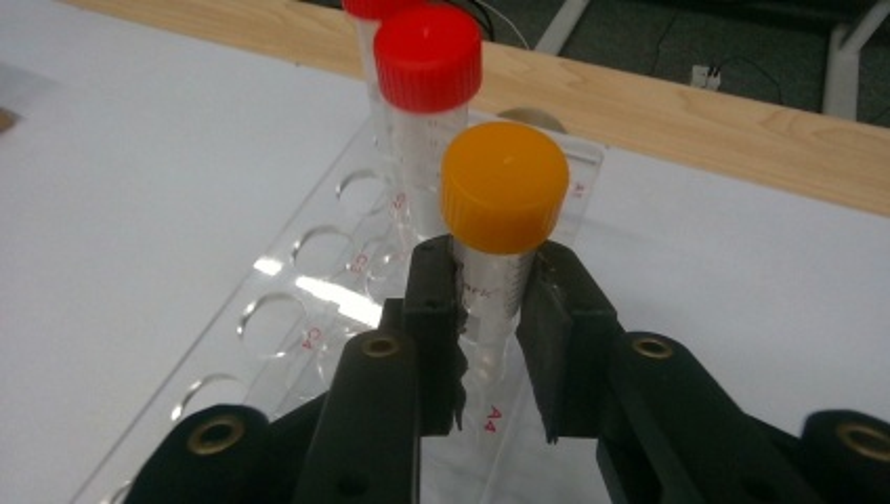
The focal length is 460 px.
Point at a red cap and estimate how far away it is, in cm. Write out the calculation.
Pixel: (427, 40)
Opposite edges: (376, 58), (479, 58)
Size in the image = 479 - 376 = 103 px
Physical size ≈ 1.9 cm
Distance = focal length · physical size / size in the image = 460 · 1.9 / 103 = 8.5 cm
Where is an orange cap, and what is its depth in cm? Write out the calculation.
Pixel: (504, 164)
Opposite edges: (504, 122), (504, 253)
Size in the image = 253 - 122 = 131 px
Physical size ≈ 1.9 cm
Distance = focal length · physical size / size in the image = 460 · 1.9 / 131 = 6.7 cm
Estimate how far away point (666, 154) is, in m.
0.27
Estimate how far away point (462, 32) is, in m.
0.09
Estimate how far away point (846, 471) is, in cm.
5.0
